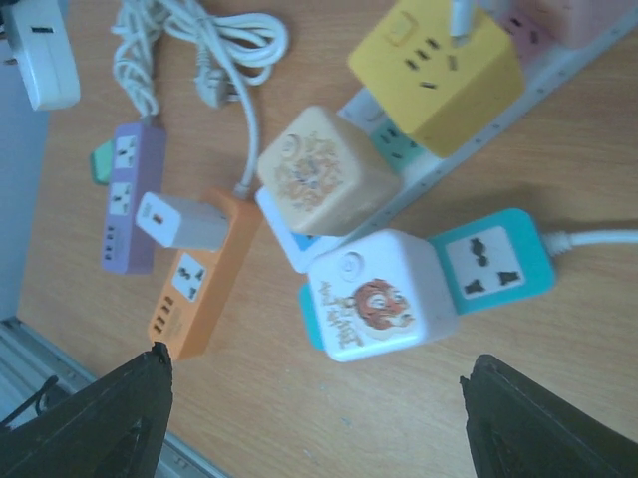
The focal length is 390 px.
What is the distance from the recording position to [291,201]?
21.9 cm

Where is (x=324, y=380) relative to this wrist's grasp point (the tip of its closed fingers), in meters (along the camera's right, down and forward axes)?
(0.006, 0.078, 0.206)

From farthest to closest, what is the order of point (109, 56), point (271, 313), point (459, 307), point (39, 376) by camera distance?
point (39, 376) > point (109, 56) > point (271, 313) > point (459, 307)

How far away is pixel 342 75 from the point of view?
310mm

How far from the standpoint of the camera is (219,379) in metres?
0.36

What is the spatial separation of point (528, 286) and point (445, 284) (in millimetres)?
42

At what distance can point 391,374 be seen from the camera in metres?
0.27

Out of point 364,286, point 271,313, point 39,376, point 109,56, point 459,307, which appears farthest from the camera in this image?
point 39,376

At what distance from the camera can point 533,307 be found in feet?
0.75

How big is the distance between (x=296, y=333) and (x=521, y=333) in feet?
0.54

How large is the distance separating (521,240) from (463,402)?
11.2 centimetres

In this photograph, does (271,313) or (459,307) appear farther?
(271,313)

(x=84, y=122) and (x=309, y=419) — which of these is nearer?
(x=309, y=419)

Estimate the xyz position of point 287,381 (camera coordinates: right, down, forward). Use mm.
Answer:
(-23, 119, 320)

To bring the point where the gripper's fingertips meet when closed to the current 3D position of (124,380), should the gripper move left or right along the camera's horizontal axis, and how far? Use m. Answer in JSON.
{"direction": "left", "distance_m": 0.037}

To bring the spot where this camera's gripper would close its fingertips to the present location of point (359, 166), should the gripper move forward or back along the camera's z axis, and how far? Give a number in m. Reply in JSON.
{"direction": "forward", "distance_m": 0.104}

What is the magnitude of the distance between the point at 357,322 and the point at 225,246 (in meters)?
0.17

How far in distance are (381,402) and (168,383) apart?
21.5 cm

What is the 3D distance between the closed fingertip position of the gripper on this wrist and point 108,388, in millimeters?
46

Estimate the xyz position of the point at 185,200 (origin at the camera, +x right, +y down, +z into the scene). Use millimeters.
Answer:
(-106, -29, 317)

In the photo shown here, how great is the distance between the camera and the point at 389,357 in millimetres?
275

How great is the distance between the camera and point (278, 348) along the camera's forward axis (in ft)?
1.07

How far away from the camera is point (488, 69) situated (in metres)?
0.17

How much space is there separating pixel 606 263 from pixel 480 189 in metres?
0.08

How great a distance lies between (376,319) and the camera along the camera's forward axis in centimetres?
18.5

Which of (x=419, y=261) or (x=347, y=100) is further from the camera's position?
(x=347, y=100)

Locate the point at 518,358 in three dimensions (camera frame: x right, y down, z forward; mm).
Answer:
(121, 73, 232)
